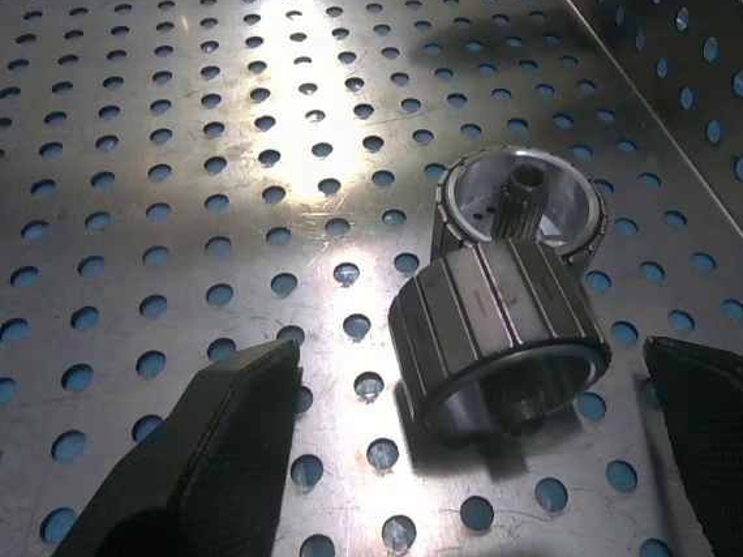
Query: How much is the width of the ribbed silver metal roller at column 499, row 343?
Result: 3.6 centimetres
Query: How far into the scene is the ribbed silver metal roller at column 499, row 343, counting from the camera?
Result: 8.5 centimetres
